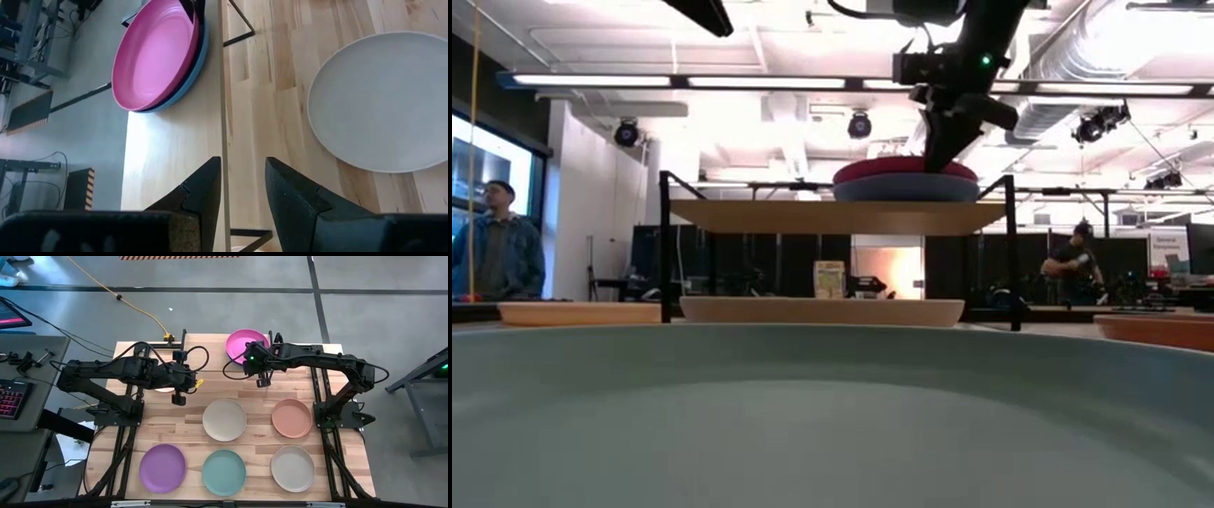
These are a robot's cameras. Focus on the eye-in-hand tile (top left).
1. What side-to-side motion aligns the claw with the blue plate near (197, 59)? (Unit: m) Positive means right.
-0.048
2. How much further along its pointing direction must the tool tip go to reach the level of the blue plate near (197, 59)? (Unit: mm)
224
